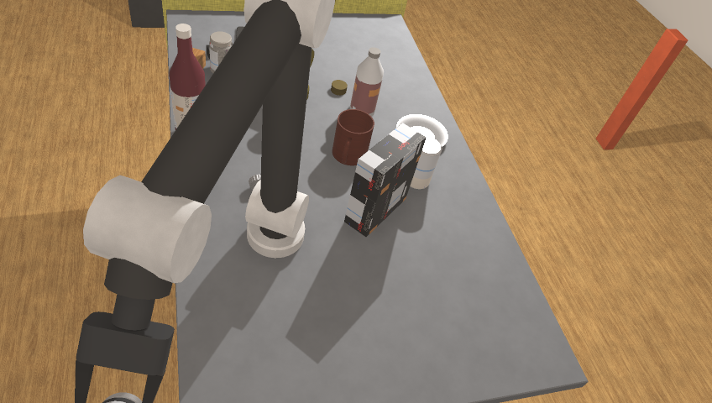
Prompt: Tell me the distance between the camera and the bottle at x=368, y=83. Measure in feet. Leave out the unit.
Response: 4.7

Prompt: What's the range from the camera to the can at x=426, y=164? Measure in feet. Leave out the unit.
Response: 4.3

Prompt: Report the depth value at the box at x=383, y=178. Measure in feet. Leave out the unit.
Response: 3.6

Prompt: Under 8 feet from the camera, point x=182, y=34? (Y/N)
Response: Y

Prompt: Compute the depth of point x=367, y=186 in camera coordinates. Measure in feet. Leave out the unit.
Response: 3.8

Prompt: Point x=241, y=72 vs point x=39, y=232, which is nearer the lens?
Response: point x=241, y=72

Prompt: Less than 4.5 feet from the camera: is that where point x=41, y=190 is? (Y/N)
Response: N

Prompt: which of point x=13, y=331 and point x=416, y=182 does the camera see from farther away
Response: point x=13, y=331

